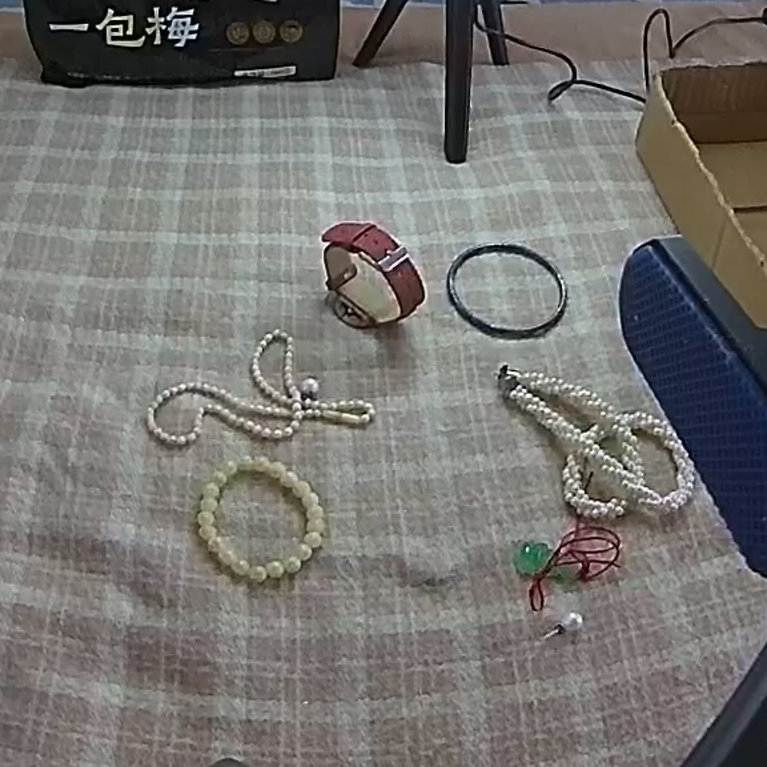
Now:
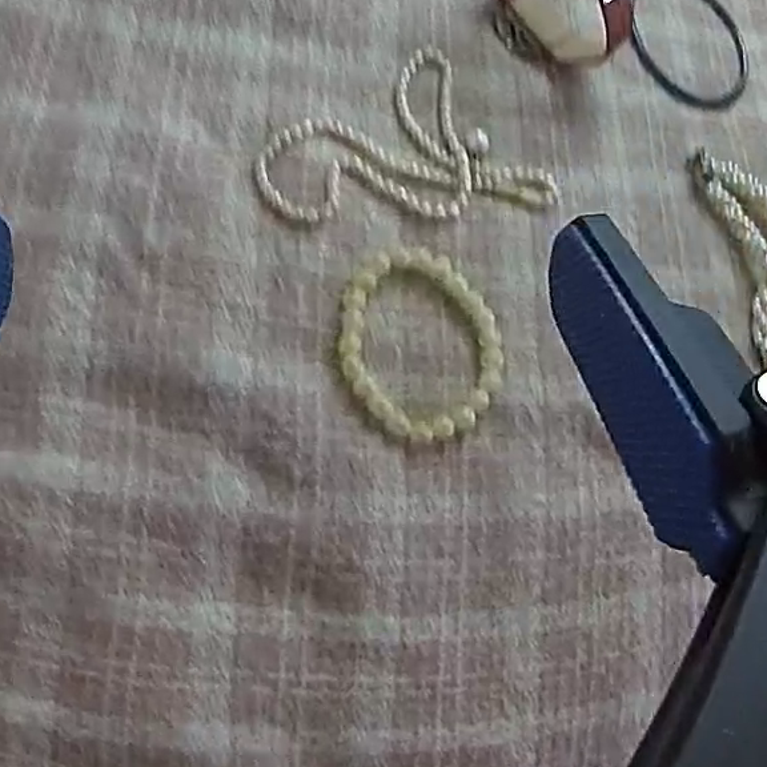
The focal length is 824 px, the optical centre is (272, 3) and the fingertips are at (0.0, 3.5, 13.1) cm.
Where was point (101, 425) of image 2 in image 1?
[37, 569]
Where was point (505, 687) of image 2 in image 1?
[339, 761]
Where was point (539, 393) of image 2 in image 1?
[357, 548]
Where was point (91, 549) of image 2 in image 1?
[21, 640]
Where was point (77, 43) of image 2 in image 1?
[31, 347]
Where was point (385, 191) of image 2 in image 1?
[237, 423]
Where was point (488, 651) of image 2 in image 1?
[322, 733]
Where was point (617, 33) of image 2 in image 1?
[408, 298]
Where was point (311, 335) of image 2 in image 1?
[179, 514]
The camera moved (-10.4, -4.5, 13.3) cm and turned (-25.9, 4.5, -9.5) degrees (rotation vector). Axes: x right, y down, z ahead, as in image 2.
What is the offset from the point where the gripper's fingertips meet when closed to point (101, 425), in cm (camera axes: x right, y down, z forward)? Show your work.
Same point in image 1: (37, 569)
Lens distortion: too large to triangulate
Estimated depth ≈ 21.1 cm
Right of the camera ≈ -4.9 cm
Down from the camera ≈ 12.1 cm
From the fingertips = (right, down, depth) − fingertips = (-4.9, 12.1, 21.1) − (0.0, 3.5, 13.1) = (-4.9, 8.6, 8.0) cm
Between the fingers? no
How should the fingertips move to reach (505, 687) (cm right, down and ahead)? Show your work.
Same point in image 1: (339, 761)
Lens distortion: too large to triangulate
Estimated depth ≈ 17.7 cm
Right of the camera ≈ 7.1 cm
Down from the camera ≈ 20.8 cm
From the fingertips = (right, down, depth) − fingertips = (7.1, 20.8, 17.7) − (0.0, 3.5, 13.1) = (7.1, 17.3, 4.6) cm
Between the fingers? no
